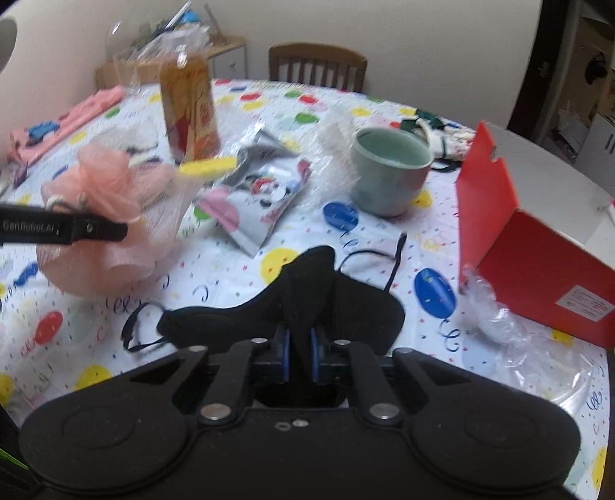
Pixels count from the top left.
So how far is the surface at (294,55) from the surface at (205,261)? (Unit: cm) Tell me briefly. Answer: About 113.5 centimeters apart.
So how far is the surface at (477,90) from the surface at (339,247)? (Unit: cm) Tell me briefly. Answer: About 119.1 centimeters apart.
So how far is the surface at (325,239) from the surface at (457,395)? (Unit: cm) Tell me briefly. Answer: About 21.4 centimeters apart.
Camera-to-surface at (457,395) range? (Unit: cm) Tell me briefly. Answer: Looks like 6.2 centimeters.
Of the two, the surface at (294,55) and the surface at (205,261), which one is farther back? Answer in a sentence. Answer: The surface at (294,55), it's more distant.
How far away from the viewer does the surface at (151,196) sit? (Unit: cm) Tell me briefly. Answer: Close to 18.2 centimeters.
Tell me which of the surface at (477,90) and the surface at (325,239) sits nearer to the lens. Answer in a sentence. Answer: The closer one is the surface at (325,239).
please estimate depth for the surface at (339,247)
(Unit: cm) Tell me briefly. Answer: 26.1 centimeters.
